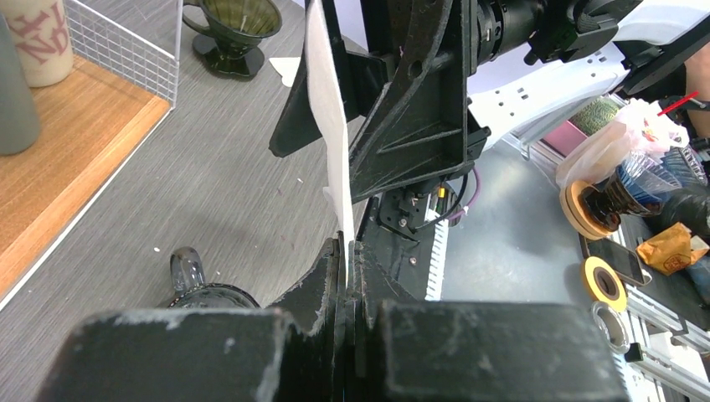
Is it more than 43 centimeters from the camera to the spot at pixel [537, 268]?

yes

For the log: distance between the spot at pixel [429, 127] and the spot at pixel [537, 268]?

51.0 centimeters

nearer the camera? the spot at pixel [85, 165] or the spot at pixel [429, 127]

the spot at pixel [429, 127]

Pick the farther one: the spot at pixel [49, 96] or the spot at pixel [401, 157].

the spot at pixel [49, 96]

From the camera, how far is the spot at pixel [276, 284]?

39.2 centimeters

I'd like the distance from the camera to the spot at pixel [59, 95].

36.7 centimeters

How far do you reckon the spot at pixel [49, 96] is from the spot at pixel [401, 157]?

37.9 centimeters

